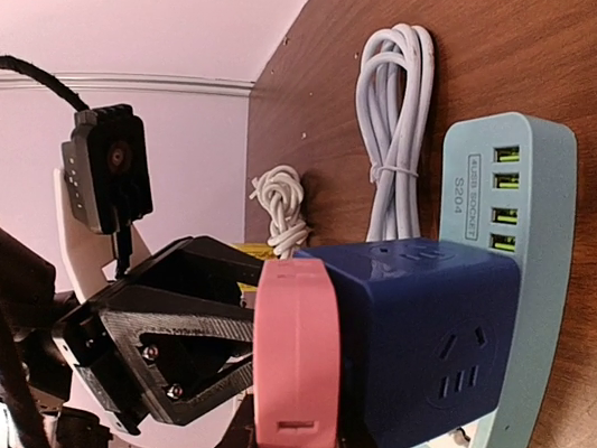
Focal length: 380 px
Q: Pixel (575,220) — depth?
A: 118 millimetres
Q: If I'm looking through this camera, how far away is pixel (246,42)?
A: 585 millimetres
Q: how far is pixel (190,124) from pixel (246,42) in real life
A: 268 millimetres
